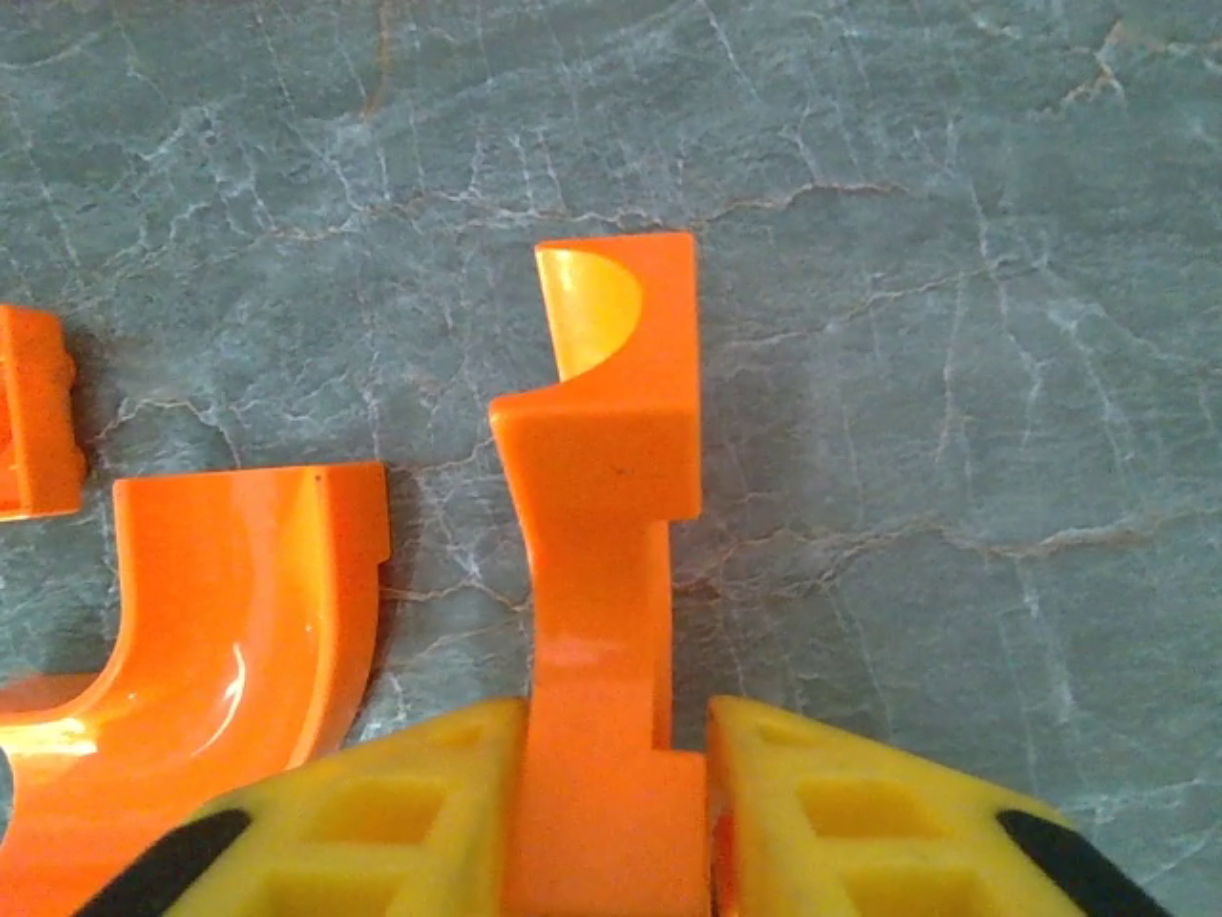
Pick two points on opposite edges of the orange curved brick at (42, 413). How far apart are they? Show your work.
Real size ≈ 3.1 cm
Edge pixels: (42, 312), (42, 514)
Apparent size = 514 - 312 = 202 px
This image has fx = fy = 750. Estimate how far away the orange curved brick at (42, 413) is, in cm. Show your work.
Distance from the camera = focal length × real size / apparent size = 750 × 3.1 / 202 = 11.5 cm
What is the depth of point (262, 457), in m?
0.119
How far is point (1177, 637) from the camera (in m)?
0.105
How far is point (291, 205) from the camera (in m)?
0.118
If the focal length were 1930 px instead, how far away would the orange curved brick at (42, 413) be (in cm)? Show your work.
Distance from the camera = focal length × real size / apparent size = 1930 × 3.1 / 202 = 29.6 cm
